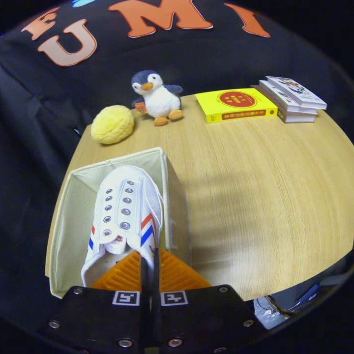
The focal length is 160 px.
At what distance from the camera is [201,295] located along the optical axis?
0.203 feet

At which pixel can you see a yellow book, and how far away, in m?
[235, 104], 0.459 m

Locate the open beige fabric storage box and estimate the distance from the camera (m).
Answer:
(70, 217), 0.234 m

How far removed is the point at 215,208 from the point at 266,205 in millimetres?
116

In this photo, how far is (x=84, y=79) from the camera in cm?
56.2

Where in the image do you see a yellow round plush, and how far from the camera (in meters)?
(112,124), 0.455 meters

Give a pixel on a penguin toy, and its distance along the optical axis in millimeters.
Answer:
(157, 98), 458 millimeters

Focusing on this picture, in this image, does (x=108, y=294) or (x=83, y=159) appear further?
(x=83, y=159)

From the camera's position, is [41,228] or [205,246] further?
[41,228]

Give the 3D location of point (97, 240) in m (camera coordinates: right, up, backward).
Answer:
(-0.068, -0.065, -0.120)

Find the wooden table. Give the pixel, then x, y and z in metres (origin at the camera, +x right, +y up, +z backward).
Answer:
(262, 197), at (0.189, -0.047, -0.317)

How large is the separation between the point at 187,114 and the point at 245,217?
1.391 feet

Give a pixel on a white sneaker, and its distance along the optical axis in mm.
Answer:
(123, 211), 143 mm

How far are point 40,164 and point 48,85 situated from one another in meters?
0.545

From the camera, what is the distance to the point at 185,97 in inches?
23.84

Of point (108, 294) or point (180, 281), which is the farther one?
point (180, 281)

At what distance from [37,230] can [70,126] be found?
2.391ft

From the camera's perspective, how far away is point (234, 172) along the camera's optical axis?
36.7 cm

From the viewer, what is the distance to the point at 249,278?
0.225 m

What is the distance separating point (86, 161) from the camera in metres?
0.525

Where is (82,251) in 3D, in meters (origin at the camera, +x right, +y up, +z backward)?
(-0.173, -0.161, -0.235)

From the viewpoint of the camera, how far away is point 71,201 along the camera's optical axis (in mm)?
244

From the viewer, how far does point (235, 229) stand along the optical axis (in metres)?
0.292
